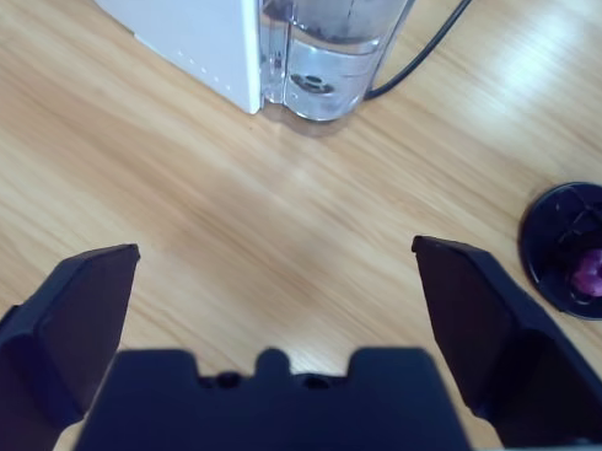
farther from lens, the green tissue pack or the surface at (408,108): Not found.
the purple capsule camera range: 26 cm.
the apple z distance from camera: Not in frame.
